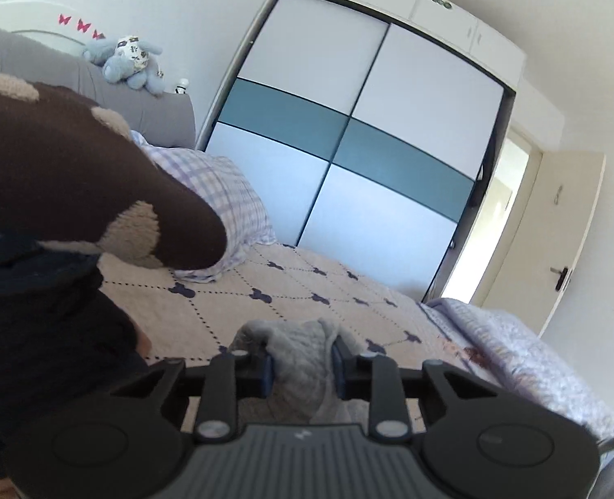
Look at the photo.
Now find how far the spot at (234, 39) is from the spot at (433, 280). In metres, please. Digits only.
1.91
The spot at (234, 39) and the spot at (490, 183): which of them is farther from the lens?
spot at (490, 183)
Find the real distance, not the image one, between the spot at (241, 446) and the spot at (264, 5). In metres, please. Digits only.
2.11
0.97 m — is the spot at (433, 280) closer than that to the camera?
No
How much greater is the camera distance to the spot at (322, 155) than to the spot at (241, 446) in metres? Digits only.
1.64
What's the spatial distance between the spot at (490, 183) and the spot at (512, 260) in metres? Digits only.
0.96
